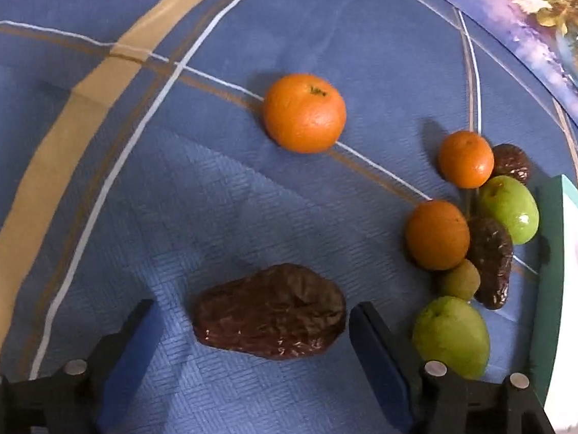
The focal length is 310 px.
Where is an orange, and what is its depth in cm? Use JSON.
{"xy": [303, 109], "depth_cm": 12.4}
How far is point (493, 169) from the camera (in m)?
0.159
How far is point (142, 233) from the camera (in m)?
0.124
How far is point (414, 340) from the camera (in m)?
0.120
